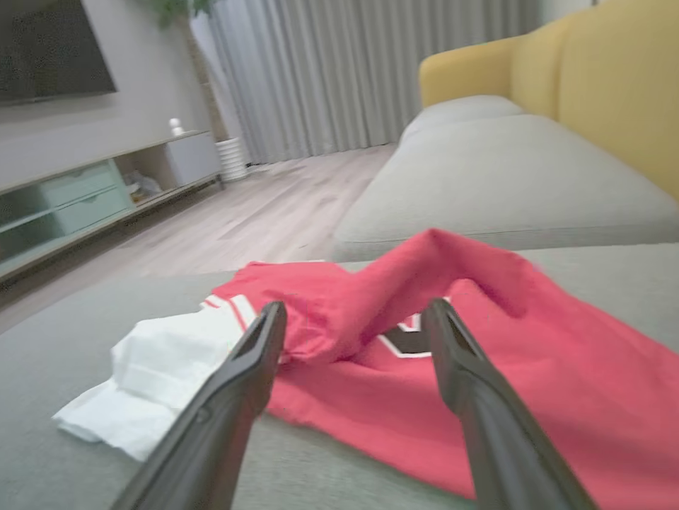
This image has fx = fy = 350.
- How far into the scene is the spot at pixel <42, 206>, counting from the camera in cm?
- 182 cm
- Please estimate how far the spot at pixel <112, 177> lies from the spot at pixel <462, 52>. Give it in cm.
- 237 cm
- what depth is the spot at pixel <352, 167> at
Give it in cm.
- 286 cm
- What's the range from the camera to the spot at pixel <149, 118> in cm?
- 283 cm
- How much distance separates the camera from the spot at pixel <241, 100> in cm?
- 382 cm
